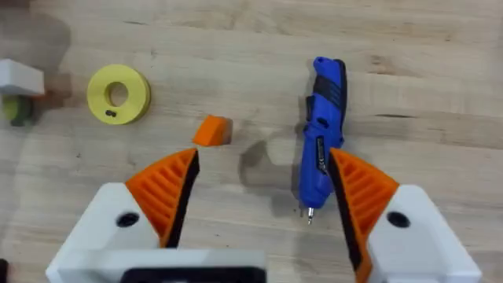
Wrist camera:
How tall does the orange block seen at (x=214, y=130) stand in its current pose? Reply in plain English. I'd say 8.9 centimetres.
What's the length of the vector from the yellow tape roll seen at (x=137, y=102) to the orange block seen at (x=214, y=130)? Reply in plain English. ~14.3 centimetres
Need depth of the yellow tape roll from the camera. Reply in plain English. Around 41.3 centimetres.
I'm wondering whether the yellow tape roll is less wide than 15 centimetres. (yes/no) yes
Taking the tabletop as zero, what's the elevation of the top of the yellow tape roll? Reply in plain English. It reaches 1.6 centimetres.
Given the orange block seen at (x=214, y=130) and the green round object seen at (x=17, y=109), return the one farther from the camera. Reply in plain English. The green round object is farther.
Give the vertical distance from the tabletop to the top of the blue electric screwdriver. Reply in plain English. It reaches 4.3 centimetres.
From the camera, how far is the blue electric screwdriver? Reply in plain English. 37.5 centimetres or so.
